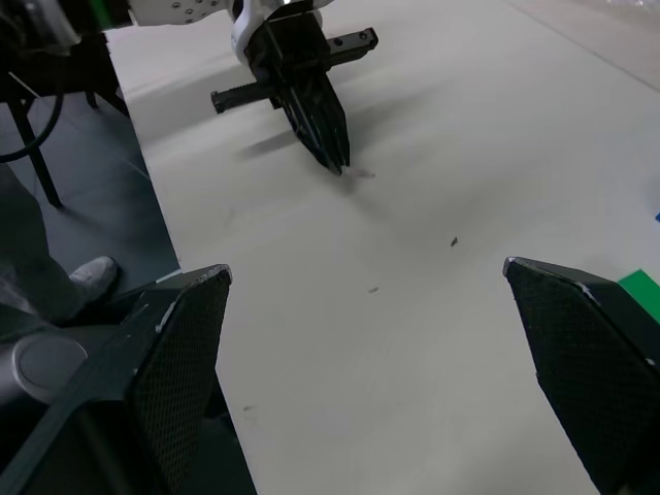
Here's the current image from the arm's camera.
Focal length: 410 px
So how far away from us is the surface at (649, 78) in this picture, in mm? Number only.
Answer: 346
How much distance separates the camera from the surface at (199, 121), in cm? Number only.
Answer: 36.8
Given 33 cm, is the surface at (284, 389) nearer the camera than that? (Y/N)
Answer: Y
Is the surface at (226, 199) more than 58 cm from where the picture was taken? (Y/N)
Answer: N
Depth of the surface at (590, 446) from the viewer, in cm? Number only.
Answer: 7.2
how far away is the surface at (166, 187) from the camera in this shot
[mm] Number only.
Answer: 323
